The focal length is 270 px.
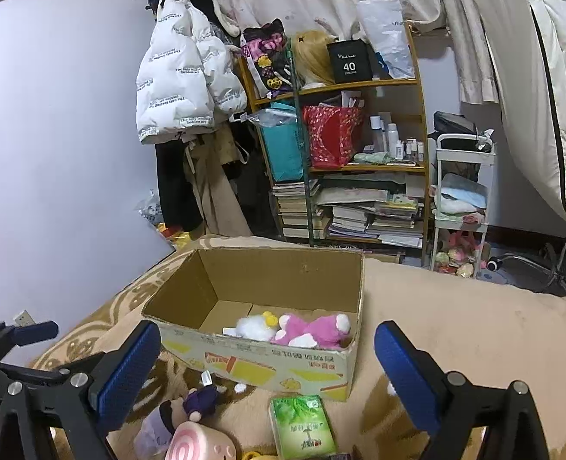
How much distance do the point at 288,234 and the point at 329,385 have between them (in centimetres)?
105.7

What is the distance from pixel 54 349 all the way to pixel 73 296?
31.14 inches

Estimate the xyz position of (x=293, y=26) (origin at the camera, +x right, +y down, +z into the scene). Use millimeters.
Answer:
(61, -917, 938)

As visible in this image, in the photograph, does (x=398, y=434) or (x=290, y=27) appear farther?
(x=290, y=27)

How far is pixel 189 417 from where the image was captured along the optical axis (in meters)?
0.222

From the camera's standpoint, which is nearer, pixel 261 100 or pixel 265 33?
pixel 265 33

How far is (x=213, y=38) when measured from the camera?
0.883 metres

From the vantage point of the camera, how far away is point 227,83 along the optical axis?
3.031 ft

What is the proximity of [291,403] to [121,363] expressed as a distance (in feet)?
0.723

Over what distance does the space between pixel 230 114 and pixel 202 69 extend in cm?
22.7

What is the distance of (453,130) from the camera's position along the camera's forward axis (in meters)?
0.632

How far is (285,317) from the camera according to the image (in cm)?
29.7

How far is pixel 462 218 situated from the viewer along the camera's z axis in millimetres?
687

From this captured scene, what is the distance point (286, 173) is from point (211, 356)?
3.030 ft

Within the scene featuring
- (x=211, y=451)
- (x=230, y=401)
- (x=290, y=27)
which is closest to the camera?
(x=211, y=451)

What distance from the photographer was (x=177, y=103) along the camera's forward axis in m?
0.812

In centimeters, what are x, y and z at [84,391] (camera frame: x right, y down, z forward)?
(-5.9, 4.7, 5.1)

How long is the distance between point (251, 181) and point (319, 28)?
0.823 metres

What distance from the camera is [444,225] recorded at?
0.766 m

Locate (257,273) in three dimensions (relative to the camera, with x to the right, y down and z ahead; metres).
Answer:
(-0.037, 0.061, 0.376)

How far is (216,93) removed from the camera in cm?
91.8

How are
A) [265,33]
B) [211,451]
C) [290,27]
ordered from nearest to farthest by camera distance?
[211,451], [265,33], [290,27]

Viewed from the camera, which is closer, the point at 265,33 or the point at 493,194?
the point at 265,33
